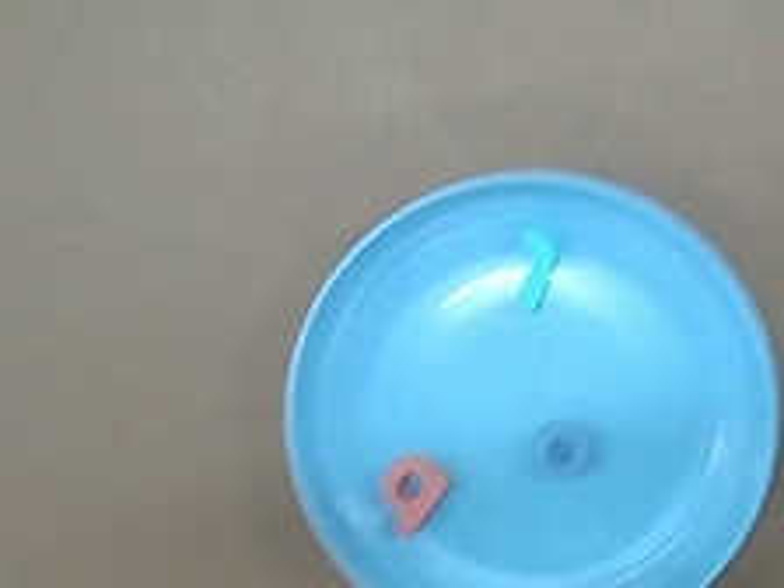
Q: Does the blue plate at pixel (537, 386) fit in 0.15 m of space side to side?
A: No
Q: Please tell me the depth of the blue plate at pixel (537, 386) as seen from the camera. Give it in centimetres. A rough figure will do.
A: It's roughly 56 cm from the lens.
